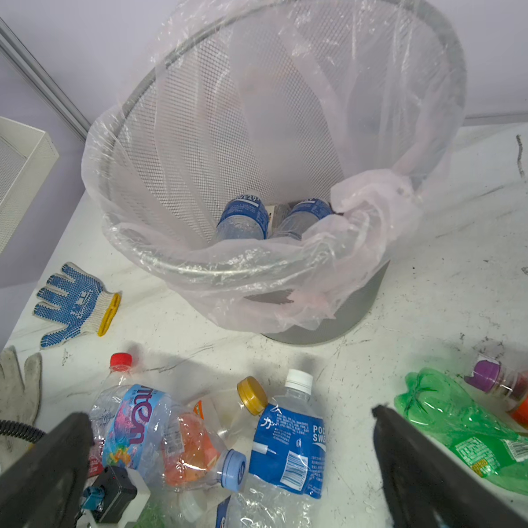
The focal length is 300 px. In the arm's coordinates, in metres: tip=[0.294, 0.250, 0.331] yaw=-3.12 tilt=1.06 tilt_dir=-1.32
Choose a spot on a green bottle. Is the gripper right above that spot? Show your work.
Green bottle: pixel (510, 457)
Going straight down, the gripper lands at: (322, 439)
Gap right in the picture ≈ 0.157 m
Gap up in the picture ≈ -0.014 m
Picture right, in the arm's axes = (cos(yaw), sin(yaw)) = (cos(-3.12), sin(-3.12)) = (-1.000, -0.022)
Picture up, in the arm's axes = (-sin(yaw), cos(yaw)) = (0.022, -1.000)
Move = gap right · picture right + gap up · picture up = 0.157 · (-1.000, -0.022) + (-0.014) · (0.022, -1.000) = (-0.157, 0.011) m
New position = tip + move = (0.294, 0.250) + (-0.157, 0.011) = (0.137, 0.261) m
Length of the move = √((-0.157)² + 0.011²) = 0.157 m
Lined up (within 0.02 m)? 0.157 ≥ 0.02, so no
